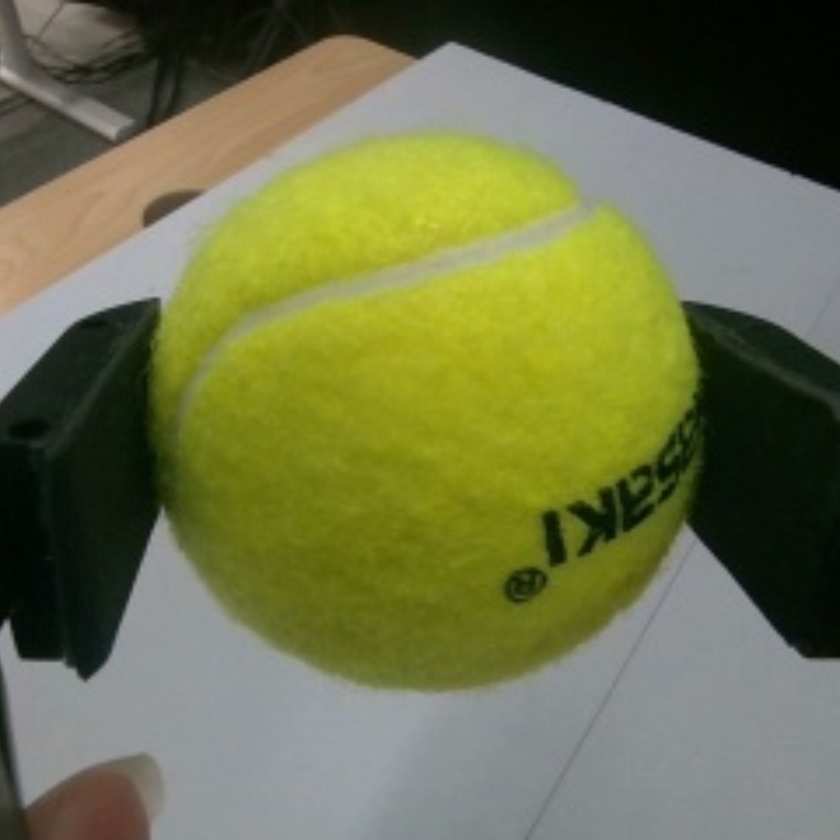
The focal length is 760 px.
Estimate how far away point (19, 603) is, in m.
0.081
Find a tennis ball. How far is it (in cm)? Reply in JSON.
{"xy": [421, 411], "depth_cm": 7.7}
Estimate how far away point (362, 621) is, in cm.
8.5
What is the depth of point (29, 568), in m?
0.079
